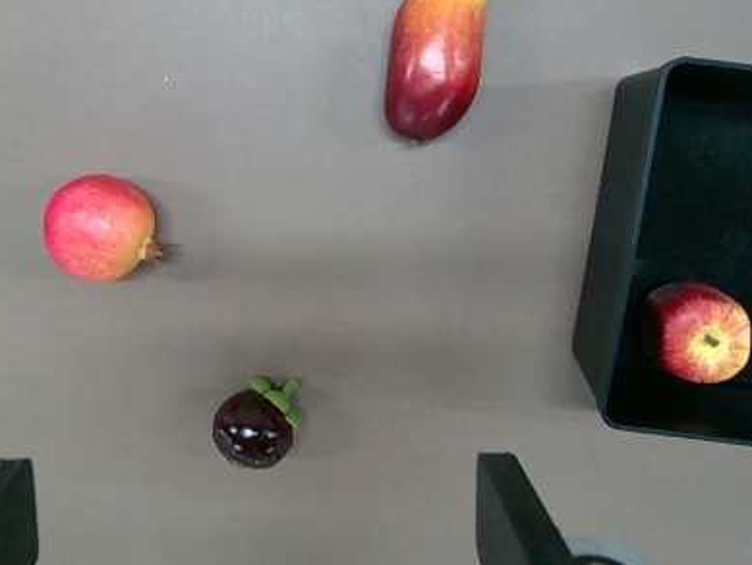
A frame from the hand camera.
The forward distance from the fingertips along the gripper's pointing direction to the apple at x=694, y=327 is 34.2 centimeters.
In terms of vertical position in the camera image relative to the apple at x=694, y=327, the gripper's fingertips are further down.
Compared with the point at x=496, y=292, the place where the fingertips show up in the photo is lower.
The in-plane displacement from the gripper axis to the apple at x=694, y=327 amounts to 27.5 centimeters to the right and 6.2 centimeters down.
